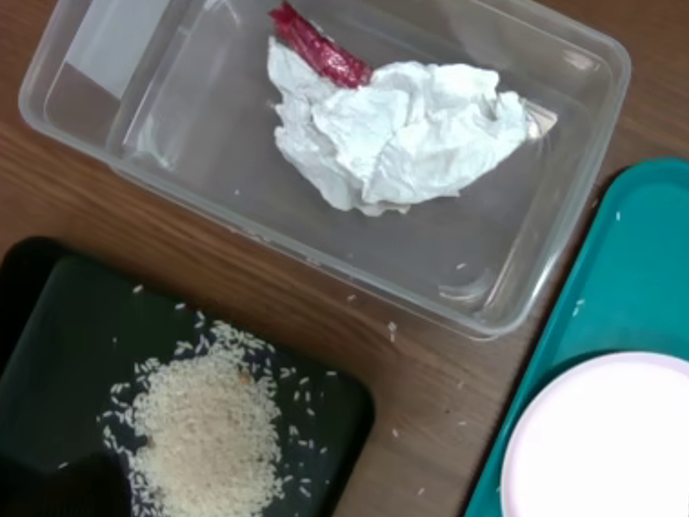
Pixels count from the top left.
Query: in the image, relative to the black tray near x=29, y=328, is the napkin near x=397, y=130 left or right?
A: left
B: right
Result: B
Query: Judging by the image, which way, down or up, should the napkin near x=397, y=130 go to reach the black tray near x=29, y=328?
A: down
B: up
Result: A
